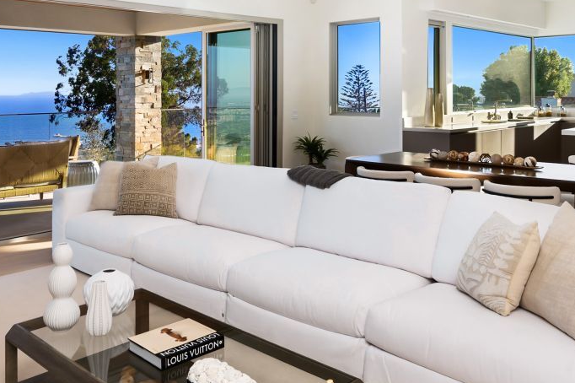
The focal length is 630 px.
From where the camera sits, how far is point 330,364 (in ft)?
9.51

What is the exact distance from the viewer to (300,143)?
25.5ft

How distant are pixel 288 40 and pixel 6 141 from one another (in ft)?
13.5

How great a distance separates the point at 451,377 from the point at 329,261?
35.4 inches

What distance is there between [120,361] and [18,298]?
1822 millimetres

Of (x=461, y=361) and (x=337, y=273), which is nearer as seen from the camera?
(x=461, y=361)

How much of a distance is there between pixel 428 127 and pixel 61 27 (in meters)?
4.66

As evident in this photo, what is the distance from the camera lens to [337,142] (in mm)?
7811

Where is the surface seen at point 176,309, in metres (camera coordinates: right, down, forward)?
(-0.48, 0.49, 2.79)

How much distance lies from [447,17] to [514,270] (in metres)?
5.93

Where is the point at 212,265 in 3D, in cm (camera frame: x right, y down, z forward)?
(-41, 37, 340)

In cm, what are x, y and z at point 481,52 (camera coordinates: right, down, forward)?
(266, -194, 880)

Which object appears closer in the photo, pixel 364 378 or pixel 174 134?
pixel 364 378

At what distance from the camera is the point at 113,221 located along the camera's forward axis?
4.21 metres

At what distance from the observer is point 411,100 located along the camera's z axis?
24.1 ft

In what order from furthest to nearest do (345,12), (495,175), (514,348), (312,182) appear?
1. (345,12)
2. (495,175)
3. (312,182)
4. (514,348)

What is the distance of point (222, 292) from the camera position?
11.0ft

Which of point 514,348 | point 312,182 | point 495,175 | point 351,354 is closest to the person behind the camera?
point 514,348

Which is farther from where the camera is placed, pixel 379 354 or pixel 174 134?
pixel 174 134

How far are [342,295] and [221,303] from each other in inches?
31.4

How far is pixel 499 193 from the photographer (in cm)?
437

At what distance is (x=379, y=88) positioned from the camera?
740 centimetres

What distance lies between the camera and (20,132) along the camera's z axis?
856 centimetres
